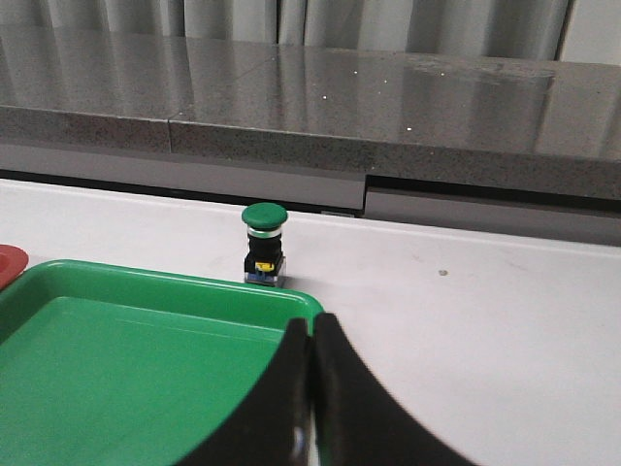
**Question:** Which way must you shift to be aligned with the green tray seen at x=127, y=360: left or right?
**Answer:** left

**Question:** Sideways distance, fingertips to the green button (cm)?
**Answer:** left 4.0 cm

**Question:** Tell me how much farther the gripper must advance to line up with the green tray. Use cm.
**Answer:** approximately 19.1 cm

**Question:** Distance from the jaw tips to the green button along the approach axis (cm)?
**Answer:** approximately 26.4 cm

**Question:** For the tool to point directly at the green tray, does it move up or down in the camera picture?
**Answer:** down

